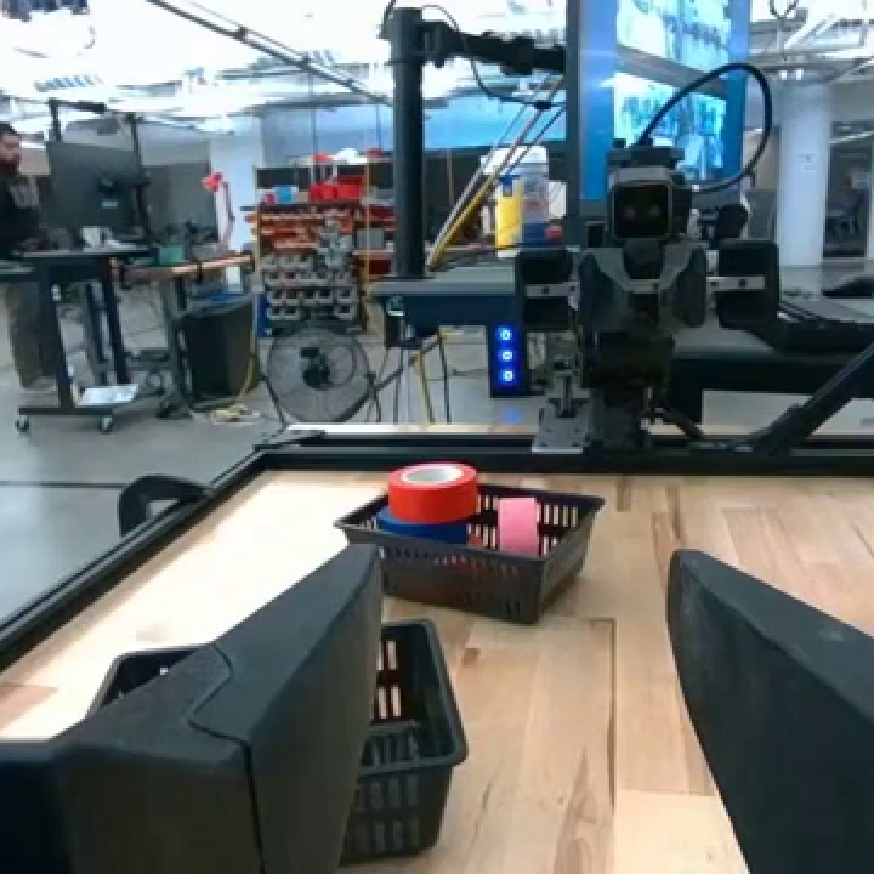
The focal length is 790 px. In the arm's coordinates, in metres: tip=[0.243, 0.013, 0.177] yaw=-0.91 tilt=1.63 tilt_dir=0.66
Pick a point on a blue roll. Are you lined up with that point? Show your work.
Blue roll: at (450, 532)
Spot straight below the gripper: below the picture
Error right in the picture ≈ -0.023 m
Error up in the picture ≈ 0.383 m
Picture right, in the arm's axes = (cos(yaw), sin(yaw)) = (cos(-0.91), sin(-0.91)) = (0.614, -0.790)
Picture up, in the arm's axes = (-sin(yaw), cos(yaw)) = (0.790, 0.614)
Move = error right · picture right + error up · picture up = -0.023 · (0.614, -0.790) + 0.383 · (0.790, 0.614) = (0.288, 0.253) m
New position = tip + move = (0.243, 0.013) + (0.288, 0.253) = (0.531, 0.266) m
Length of the move = √(0.288² + 0.253²) = 0.383 m
Lined up (within 0.02 m)? 0.383 ≥ 0.02, so no
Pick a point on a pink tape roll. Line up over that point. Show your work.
Pink tape roll: at (520, 508)
Spot straight below the gripper: below the picture
Error right in the picture ≈ 0.023 m
Error up in the picture ≈ 0.383 m
Picture right, in the arm's axes = (cos(yaw), sin(yaw)) = (cos(-0.91), sin(-0.91)) = (0.614, -0.790)
Picture up, in the arm's axes = (-sin(yaw), cos(yaw)) = (0.790, 0.614)
Move = error right · picture right + error up · picture up = 0.023 · (0.614, -0.790) + 0.383 · (0.790, 0.614) = (0.317, 0.217) m
New position = tip + move = (0.243, 0.013) + (0.317, 0.217) = (0.560, 0.230) m
Length of the move = √(0.317² + 0.217²) = 0.384 m
Already lined up (within 0.02 m)? 0.384 ≥ 0.02, so no
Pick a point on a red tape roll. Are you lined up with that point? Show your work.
Red tape roll: at (433, 489)
Spot straight below the gripper: below the picture
Error right in the picture ≈ -0.033 m
Error up in the picture ≈ 0.383 m
Picture right, in the arm's axes = (cos(yaw), sin(yaw)) = (cos(-0.91), sin(-0.91)) = (0.614, -0.790)
Picture up, in the arm's axes = (-sin(yaw), cos(yaw)) = (0.790, 0.614)
Move = error right · picture right + error up · picture up = -0.033 · (0.614, -0.790) + 0.383 · (0.790, 0.614) = (0.282, 0.261) m
New position = tip + move = (0.243, 0.013) + (0.282, 0.261) = (0.525, 0.274) m
Length of the move = √(0.282² + 0.261²) = 0.384 m
Lined up (within 0.02 m)? 0.384 ≥ 0.02, so no
